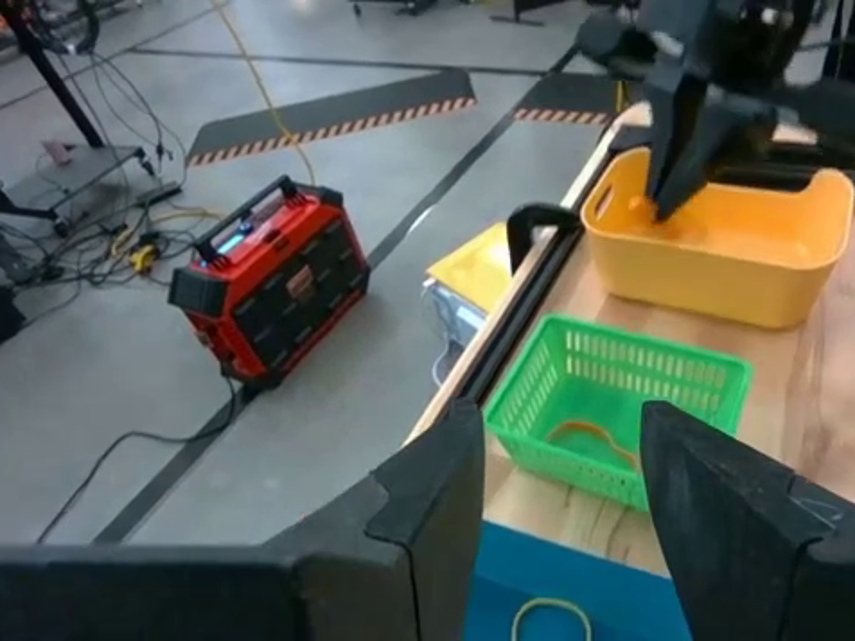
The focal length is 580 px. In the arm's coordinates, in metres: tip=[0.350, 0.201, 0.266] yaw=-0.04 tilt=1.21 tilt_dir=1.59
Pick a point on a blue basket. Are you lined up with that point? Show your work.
Blue basket: pixel (543, 588)
Spot straight below the gripper: below the image
Offset right in the image ≈ -0.030 m
Offset up in the image ≈ 0.084 m
Image right, in the arm's axes = (cos(yaw), sin(yaw)) = (cos(-0.04), sin(-0.04)) = (0.999, -0.040)
Image up, in the arm's axes = (-sin(yaw), cos(yaw)) = (0.040, 0.999)
Move = offset right × image right + offset up × image up = -0.030 × (0.999, -0.040) + 0.084 × (0.040, 0.999) = (-0.027, 0.085) m
Target = tip + move = (0.350, 0.201) + (-0.027, 0.085) = (0.323, 0.286) m
Length of the move = √((-0.027)² + 0.085²) = 0.089 m
Lined up (within 0.02 m)? 0.089 ≥ 0.02, so no
